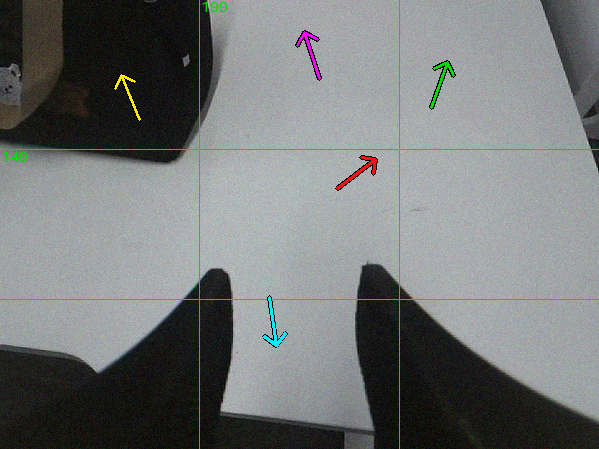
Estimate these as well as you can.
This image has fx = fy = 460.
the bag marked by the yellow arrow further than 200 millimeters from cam Yep.
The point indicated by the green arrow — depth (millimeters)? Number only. 511
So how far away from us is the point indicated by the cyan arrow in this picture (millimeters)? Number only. 331
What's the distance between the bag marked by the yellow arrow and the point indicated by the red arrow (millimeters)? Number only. 228
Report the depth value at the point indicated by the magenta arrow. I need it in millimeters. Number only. 531
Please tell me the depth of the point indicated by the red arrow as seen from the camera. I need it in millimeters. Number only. 431
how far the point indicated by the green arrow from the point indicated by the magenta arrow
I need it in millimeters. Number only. 165
